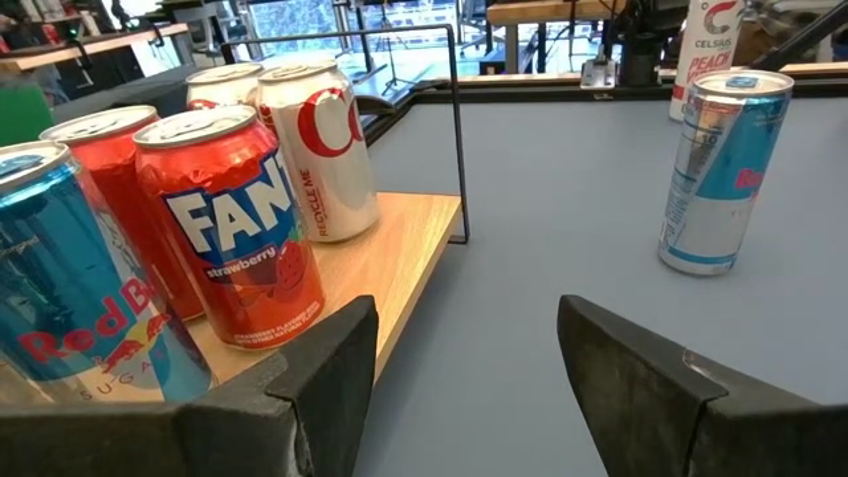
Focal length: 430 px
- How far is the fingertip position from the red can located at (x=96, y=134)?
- about 219 mm
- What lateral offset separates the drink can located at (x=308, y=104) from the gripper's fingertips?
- 85 mm to the left
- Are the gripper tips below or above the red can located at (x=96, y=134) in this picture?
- below
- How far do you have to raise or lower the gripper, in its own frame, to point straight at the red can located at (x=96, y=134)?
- 34 mm up
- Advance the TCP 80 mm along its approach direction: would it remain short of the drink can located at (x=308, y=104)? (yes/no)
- yes
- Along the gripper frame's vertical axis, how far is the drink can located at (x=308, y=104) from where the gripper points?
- 46 mm up
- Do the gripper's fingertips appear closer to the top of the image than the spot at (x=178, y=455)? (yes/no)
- yes
